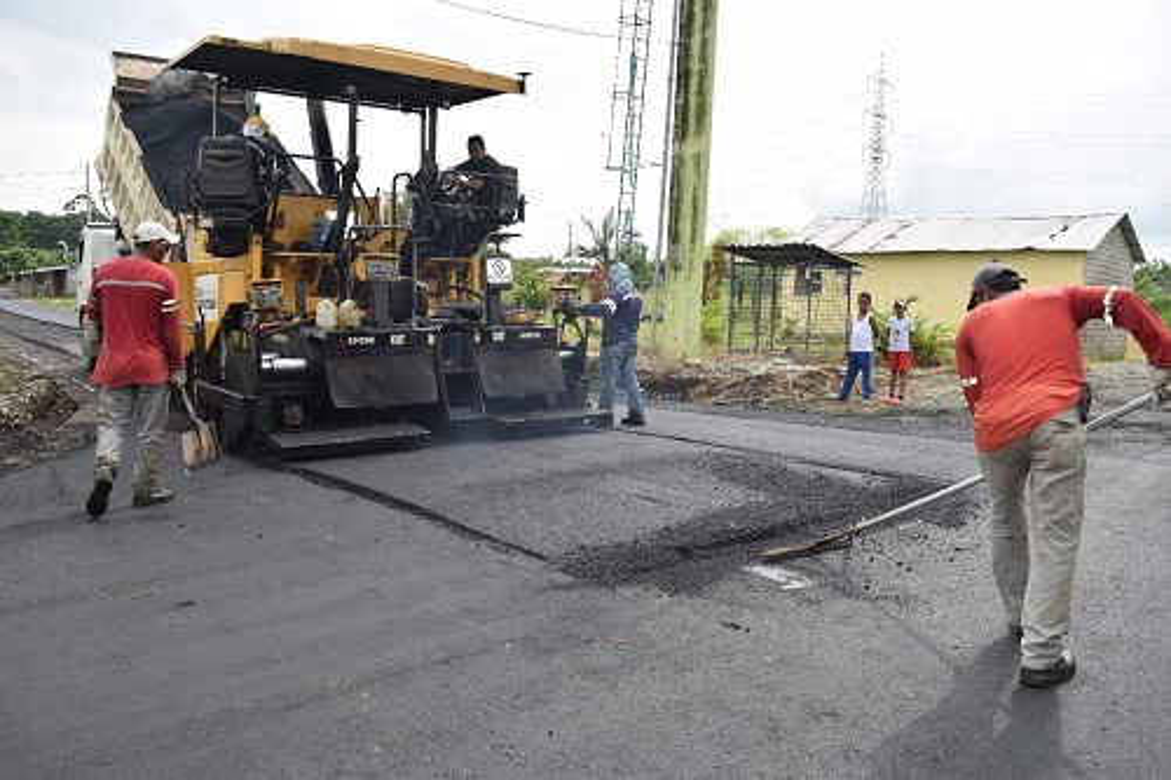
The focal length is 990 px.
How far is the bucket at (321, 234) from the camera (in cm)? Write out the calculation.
Endpoints: (325, 214), (316, 251)
Real span: about 33.7 cm
Span in pixels = sqrt((325 - 316)^2 + (251 - 214)^2) = 38 px
Depth = focal length * real span / span in pixels = 990 * 33.7 / 38 = 878.0 cm
